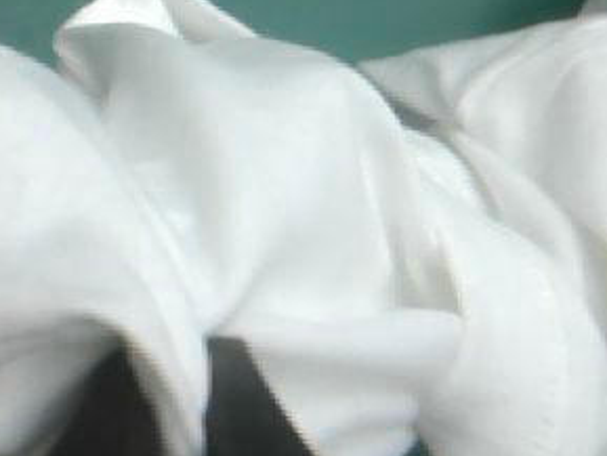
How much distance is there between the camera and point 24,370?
118 mm

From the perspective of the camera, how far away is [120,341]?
0.371 feet

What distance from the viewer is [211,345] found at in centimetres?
11.5

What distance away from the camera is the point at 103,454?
9.0 cm

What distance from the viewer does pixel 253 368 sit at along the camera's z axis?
0.356ft
